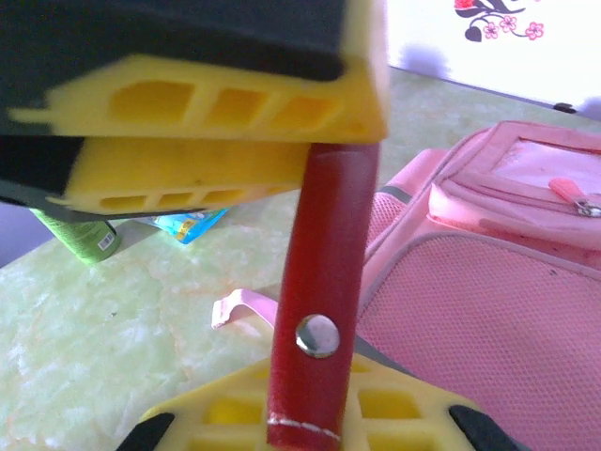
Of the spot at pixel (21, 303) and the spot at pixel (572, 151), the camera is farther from the spot at pixel (21, 303).
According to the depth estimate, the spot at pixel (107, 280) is 0.391 m from the camera.
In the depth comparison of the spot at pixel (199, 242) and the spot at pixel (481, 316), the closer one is the spot at pixel (481, 316).
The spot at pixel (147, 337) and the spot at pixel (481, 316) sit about 0.282 m from each other.
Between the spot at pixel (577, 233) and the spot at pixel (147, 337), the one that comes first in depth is the spot at pixel (577, 233).
